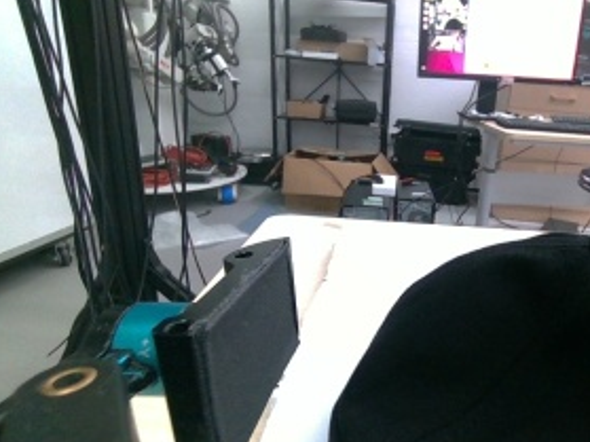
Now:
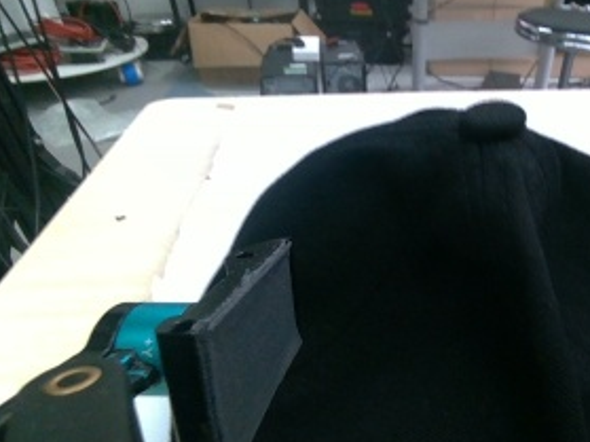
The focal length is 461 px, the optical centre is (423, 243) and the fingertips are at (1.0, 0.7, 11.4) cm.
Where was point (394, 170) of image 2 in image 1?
[535, 276]
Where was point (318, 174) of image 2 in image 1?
[469, 272]
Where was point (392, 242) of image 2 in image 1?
[528, 332]
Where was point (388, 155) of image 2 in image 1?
[531, 261]
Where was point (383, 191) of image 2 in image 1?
[525, 291]
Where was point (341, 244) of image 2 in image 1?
[486, 330]
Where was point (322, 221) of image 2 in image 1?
[473, 310]
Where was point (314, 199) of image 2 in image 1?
[467, 293]
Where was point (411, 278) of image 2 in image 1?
[542, 363]
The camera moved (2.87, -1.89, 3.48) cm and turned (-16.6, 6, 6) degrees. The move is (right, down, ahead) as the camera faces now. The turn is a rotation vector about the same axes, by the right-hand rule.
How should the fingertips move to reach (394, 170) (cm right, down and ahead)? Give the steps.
Match in image 1: (535, 276)
Lens distortion: small
Without the rotation = (535, 276) rotated by (16.6, -6, -6) degrees = (483, 132)
Parallax in x = 483 - 394 = 89 px
Pixels from centre = 483 - 423 = 60 px
Depth = (focal length · move right - pixels from centre · move ahead) / parallax = (461 · 2.87 - 60 · 3.48) / 89 = (1323.07 - 208.8) / 89 = 1114.27 / 89 = 12.5 cm
Right of the camera = (x - centre x) · depth / focal length = (394 - 423) · 12.5 / 461 = -0.8 cm
Down from the camera = (y - centre y) · depth / focal length = (170 - 243) · 12.5 / 461 = -2.0 cm
Offset = (right, down, depth) - fingertips = (-0.8, -2.0, 12.5) - (1.0, 0.7, 11.4) = (-1.8, -2.7, 1.1) cm
Would closing now pinch that exact spot? no
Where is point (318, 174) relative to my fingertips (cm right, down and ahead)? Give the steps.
Match in image 1: (469, 272)
Lens distortion: small
Without the rotation = (469, 272) rotated by (16.6, -6, -6) degrees = (417, 134)
Parallax in x = 417 - 318 = 99 px
Pixels from centre = 417 - 423 = -6 px
Depth = (focal length · move right - pixels from centre · move ahead) / parallax = (461 · 2.87 - (-6) · 3.48) / 99 = (1323.07 - (-20.88)) / 99 = 1343.95 / 99 = 13.6 cm
Right of the camera = (x - centre x) · depth / focal length = (318 - 423) · 13.6 / 461 = -3.1 cm
Down from the camera = (y - centre y) · depth / focal length = (174 - 243) · 13.6 / 461 = -2.0 cm
Offset = (right, down, depth) - fingertips = (-3.1, -2.0, 13.6) - (1.0, 0.7, 11.4) = (-4.1, -2.7, 2.2) cm
Would closing now pinch that exact spot? no
